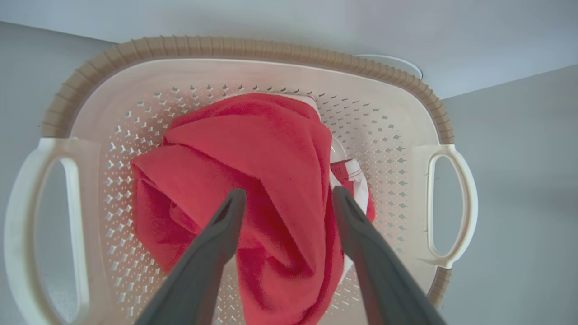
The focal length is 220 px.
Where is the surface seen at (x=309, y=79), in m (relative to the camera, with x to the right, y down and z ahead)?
(0.016, -0.078, 0.183)

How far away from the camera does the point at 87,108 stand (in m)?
0.133

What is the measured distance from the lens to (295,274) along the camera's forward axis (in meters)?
0.130

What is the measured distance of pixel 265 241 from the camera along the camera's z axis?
0.130 metres

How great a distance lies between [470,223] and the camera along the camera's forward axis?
169mm

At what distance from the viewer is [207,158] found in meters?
0.149

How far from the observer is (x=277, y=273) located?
13.2cm

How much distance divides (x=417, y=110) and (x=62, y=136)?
0.261m

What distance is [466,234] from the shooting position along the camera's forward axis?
0.171 m

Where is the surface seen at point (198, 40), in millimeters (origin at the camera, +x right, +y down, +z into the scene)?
(-58, -85, 137)

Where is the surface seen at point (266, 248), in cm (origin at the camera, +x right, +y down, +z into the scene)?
(-1.4, 4.6, 13.2)

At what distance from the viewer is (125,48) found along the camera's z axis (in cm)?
12.8

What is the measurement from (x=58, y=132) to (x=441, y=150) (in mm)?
283

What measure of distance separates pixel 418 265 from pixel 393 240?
3.4 centimetres

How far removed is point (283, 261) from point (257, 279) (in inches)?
0.87

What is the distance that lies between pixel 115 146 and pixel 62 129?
4.2 centimetres

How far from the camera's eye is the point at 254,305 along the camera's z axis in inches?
5.24

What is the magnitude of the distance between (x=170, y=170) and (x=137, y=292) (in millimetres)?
112

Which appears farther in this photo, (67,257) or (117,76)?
(67,257)
